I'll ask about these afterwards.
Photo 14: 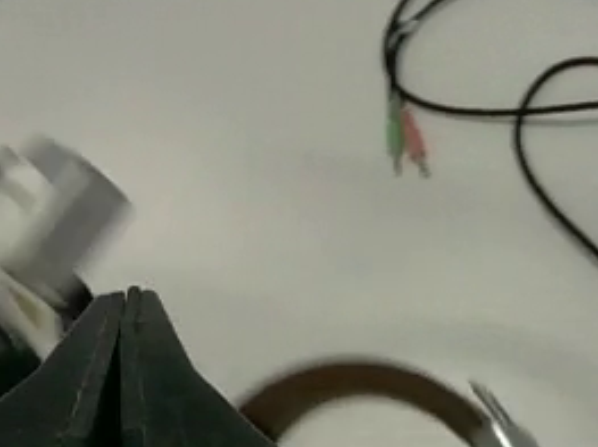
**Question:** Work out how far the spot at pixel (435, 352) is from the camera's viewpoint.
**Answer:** 48.0 cm.

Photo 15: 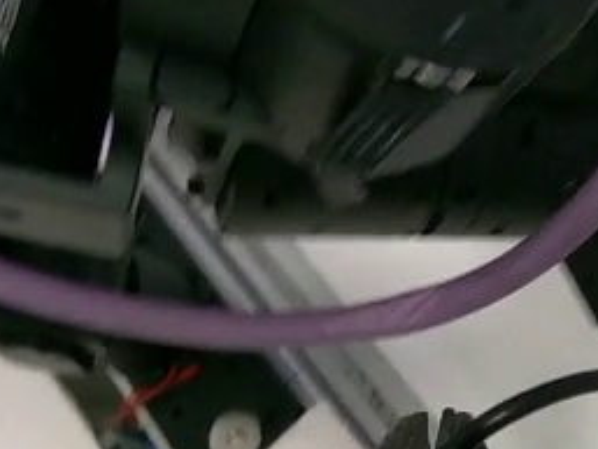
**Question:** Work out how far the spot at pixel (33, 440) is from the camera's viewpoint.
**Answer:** 54.7 cm.

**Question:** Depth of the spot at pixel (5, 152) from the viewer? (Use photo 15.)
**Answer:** 19.0 cm.

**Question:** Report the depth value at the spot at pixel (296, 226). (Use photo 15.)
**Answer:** 21.6 cm.

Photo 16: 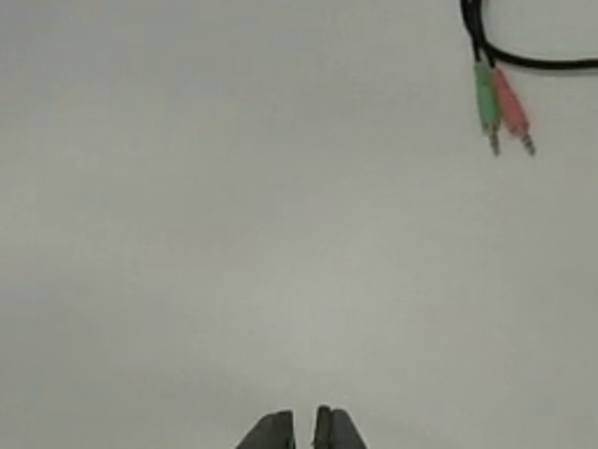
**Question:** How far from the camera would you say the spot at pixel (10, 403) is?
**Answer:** 53.5 cm.

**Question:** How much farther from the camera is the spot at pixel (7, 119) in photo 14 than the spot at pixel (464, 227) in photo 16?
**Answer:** 33.5 cm.

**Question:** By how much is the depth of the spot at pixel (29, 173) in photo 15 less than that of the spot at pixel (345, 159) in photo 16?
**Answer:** 27.7 cm.

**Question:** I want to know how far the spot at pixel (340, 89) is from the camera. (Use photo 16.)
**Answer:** 49.2 cm.

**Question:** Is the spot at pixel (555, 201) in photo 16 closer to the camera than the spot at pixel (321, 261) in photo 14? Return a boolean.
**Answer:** True

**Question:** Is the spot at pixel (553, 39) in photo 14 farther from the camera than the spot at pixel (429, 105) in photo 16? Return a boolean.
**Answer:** True

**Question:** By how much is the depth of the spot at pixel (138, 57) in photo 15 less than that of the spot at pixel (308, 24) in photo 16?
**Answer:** 35.7 cm.

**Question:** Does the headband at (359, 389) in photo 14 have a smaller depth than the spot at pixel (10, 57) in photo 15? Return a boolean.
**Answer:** False

